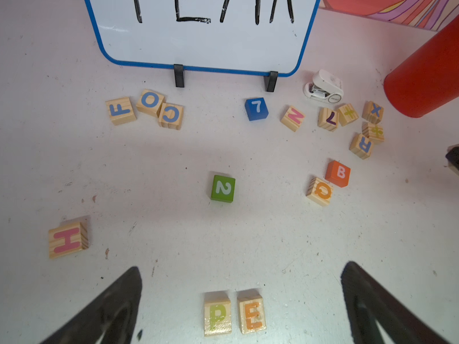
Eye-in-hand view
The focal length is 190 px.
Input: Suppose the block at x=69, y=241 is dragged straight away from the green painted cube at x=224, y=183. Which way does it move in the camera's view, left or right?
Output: left
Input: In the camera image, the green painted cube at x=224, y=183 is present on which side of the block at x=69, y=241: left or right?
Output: right
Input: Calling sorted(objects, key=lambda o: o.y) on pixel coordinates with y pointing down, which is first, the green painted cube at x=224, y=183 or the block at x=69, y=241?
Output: the green painted cube
